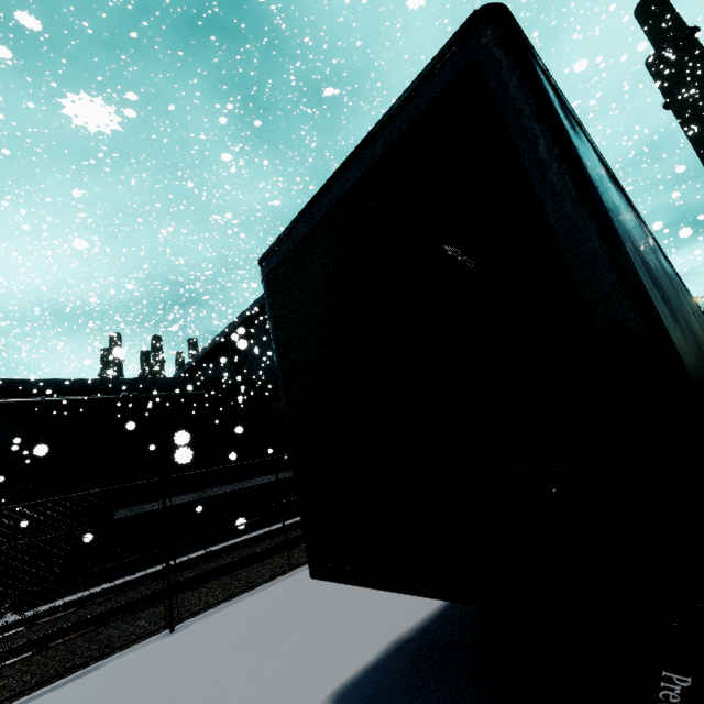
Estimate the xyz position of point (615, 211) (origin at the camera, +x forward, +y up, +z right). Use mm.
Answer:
(1850, 737, 1384)

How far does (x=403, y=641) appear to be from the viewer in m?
3.20

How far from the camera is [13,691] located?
4215 millimetres

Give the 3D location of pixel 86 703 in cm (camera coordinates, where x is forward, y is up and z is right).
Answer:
(369, -368, -278)

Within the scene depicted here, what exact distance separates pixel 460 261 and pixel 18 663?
24.8ft

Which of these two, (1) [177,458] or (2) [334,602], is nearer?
(1) [177,458]

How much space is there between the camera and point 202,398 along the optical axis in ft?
93.8

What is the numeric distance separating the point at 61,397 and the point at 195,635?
79.1 ft

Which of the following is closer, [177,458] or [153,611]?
[177,458]

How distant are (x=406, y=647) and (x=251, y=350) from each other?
30.4 m

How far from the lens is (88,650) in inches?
192

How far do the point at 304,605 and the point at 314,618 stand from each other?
1.54ft

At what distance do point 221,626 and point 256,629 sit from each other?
54 centimetres

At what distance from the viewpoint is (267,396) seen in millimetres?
29531

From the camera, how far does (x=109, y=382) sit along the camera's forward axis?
25.1 m

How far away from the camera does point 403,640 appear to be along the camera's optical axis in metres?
3.21

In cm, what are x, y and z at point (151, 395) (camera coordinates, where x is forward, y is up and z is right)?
(2611, -322, -1489)

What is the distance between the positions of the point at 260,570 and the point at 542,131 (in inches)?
313

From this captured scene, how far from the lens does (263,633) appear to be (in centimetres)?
512

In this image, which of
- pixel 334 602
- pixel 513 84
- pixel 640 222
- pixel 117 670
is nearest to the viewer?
pixel 513 84

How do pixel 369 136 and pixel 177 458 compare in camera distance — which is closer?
pixel 369 136

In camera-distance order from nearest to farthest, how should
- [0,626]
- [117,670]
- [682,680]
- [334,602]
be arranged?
[682,680]
[117,670]
[334,602]
[0,626]

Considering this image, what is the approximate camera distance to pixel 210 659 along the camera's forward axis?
167 inches
